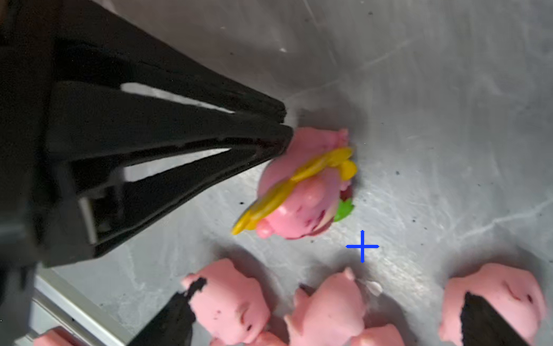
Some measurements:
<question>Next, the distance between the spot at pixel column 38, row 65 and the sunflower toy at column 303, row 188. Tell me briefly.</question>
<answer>3.8 inches</answer>
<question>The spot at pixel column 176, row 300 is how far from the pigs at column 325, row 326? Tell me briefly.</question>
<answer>approx 4.1 inches</answer>
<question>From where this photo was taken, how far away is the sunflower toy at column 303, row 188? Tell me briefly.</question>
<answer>6.1 inches or so.</answer>
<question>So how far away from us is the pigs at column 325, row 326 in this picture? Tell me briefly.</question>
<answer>It's 7.2 inches away.</answer>
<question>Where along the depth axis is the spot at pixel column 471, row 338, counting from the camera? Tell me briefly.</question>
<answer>The spot at pixel column 471, row 338 sits about 3.5 inches away.</answer>
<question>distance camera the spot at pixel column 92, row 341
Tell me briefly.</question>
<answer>11.2 inches, roughly.</answer>
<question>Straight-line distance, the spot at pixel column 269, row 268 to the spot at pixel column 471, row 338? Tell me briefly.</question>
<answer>5.5 inches or so.</answer>
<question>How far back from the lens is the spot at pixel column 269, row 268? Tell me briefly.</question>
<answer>It's roughly 8.6 inches from the lens.</answer>
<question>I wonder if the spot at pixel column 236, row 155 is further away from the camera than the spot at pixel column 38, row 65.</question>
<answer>Yes.</answer>
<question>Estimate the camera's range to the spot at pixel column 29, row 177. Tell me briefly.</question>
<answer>It's about 3.3 inches away.</answer>
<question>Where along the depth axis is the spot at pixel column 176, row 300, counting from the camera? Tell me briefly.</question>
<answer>Its depth is about 3.9 inches.</answer>
